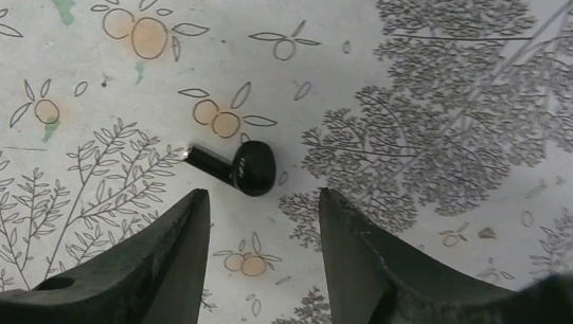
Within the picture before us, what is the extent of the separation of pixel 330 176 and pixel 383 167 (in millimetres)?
19

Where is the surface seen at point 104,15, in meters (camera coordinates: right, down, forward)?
(-0.055, -0.044, 0.133)

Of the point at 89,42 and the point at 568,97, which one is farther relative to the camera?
the point at 568,97

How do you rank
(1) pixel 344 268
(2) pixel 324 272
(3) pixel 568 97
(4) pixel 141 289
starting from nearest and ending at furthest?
1. (4) pixel 141 289
2. (1) pixel 344 268
3. (3) pixel 568 97
4. (2) pixel 324 272

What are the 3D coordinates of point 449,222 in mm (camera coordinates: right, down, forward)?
(62, 23, 178)

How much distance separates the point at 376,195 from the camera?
0.170 meters

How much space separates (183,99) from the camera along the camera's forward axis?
147 mm

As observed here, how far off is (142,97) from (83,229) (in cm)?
5.8

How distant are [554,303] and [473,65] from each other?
0.421 feet

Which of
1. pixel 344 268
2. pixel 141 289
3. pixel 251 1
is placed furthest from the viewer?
pixel 251 1

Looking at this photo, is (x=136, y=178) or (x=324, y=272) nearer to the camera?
(x=136, y=178)

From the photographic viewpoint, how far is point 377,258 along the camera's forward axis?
0.088 meters

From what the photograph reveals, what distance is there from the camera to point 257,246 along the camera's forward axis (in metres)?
0.177

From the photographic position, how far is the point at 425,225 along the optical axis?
6.98 inches

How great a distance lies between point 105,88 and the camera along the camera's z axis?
0.470 ft

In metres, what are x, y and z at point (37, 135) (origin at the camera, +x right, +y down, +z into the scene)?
(-0.083, -0.009, 0.149)

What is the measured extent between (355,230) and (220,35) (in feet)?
0.240

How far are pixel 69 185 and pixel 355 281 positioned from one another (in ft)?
0.374

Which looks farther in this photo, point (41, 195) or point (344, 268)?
point (41, 195)

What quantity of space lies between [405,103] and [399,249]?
0.070 m

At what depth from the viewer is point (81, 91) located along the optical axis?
0.469ft

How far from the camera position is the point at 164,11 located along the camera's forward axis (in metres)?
0.133

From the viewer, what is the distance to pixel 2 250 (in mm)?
169
